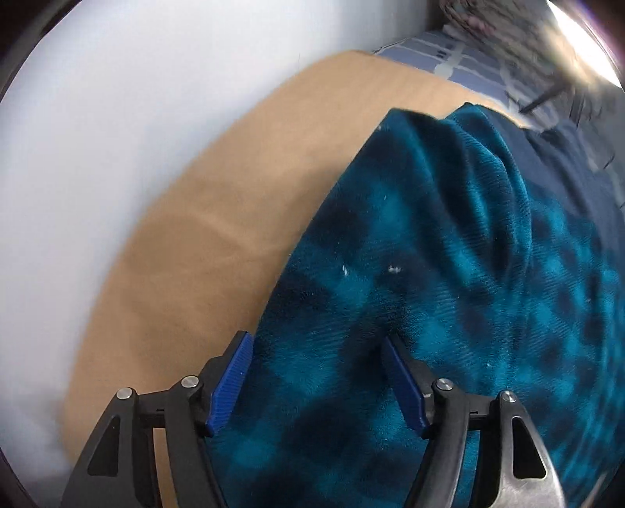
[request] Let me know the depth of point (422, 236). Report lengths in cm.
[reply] approx. 12.7 cm
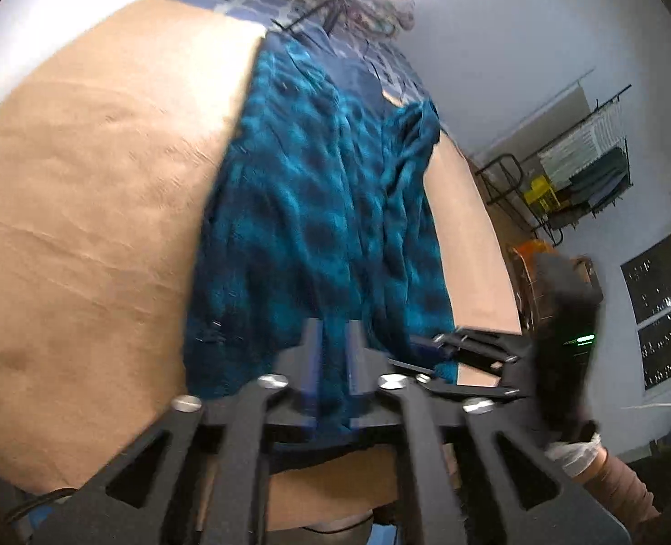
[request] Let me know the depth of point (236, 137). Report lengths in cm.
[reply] approx. 24.1 cm
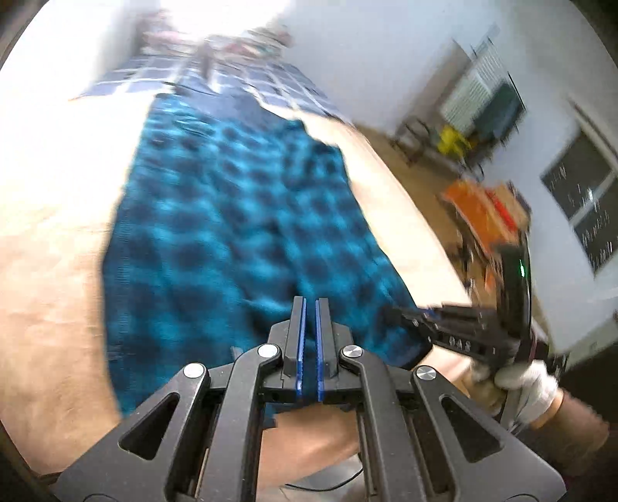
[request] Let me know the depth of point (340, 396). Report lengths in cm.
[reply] approx. 6.7 cm
